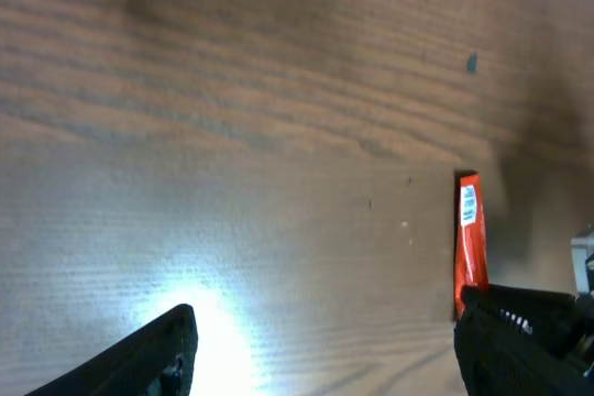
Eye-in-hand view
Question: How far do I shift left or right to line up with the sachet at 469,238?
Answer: 0.128 metres right

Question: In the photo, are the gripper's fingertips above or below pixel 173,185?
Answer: below

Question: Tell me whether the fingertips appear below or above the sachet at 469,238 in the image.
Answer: below

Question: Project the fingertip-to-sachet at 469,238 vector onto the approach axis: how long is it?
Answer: 0.196 metres

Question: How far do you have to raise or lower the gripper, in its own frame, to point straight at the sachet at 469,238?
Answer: 0.097 metres down

